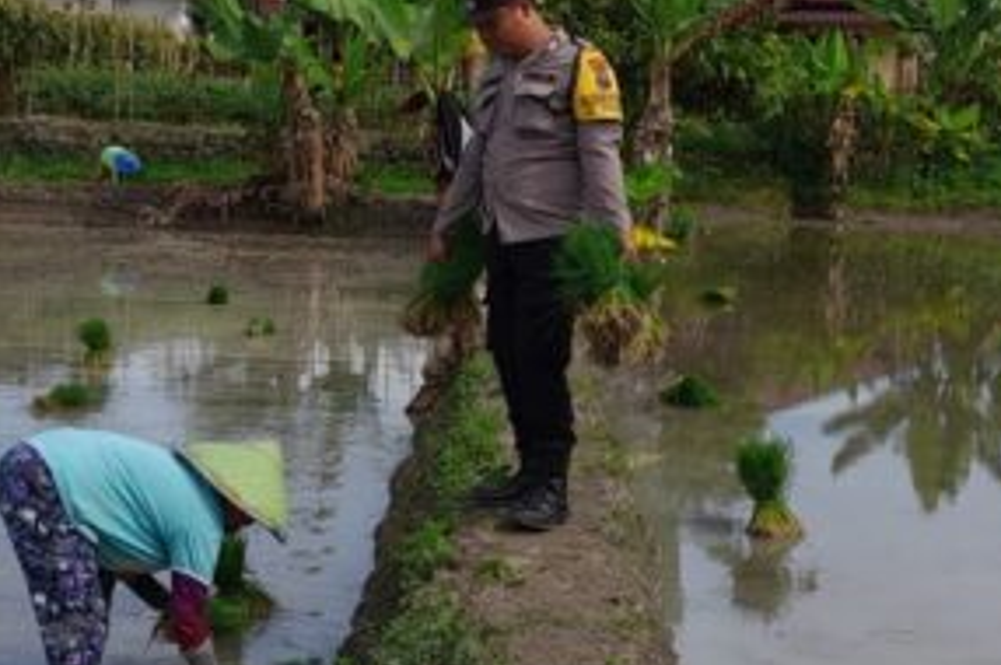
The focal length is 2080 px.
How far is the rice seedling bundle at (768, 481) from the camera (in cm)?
763.7
